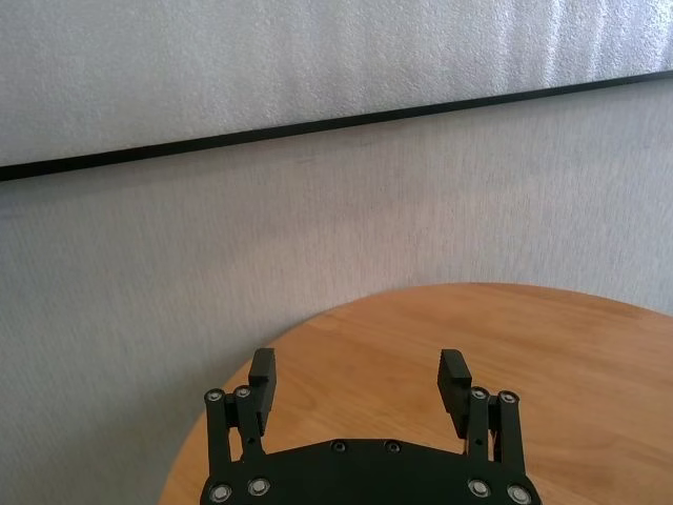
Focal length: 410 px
Prompt: Give the depth of the point at [370, 457] relative to the camera. Answer in centimetres.
Response: 10.5 centimetres

Prompt: Could you estimate how far the point at [227, 336] is from the camera? Answer in centimetres.
Response: 51.3 centimetres

Prompt: From this vantage point, how far off is the point at [467, 409]? Answer in centimetres.
Response: 13.8 centimetres

Prompt: From this vantage point, how far off is the point at [33, 337]? Answer in centimetres.
Response: 41.7 centimetres

Prompt: What depth does the camera see the point at [473, 33] at? Answer in centimetres.
Response: 48.8 centimetres

